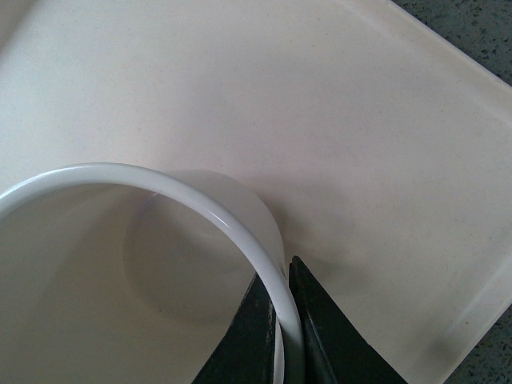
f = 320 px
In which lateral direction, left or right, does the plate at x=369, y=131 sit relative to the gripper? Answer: right
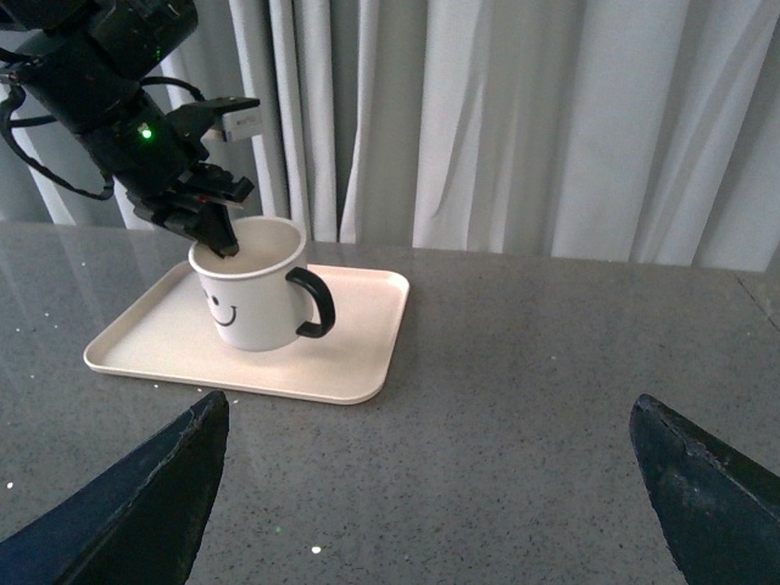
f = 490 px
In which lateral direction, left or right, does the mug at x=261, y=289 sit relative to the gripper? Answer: left
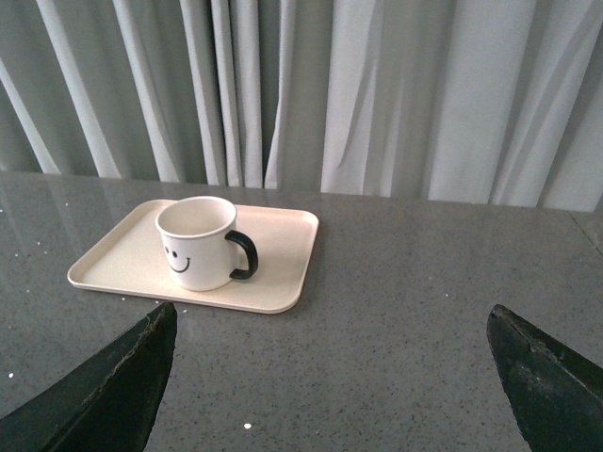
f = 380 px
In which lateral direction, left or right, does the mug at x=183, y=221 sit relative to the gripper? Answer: left
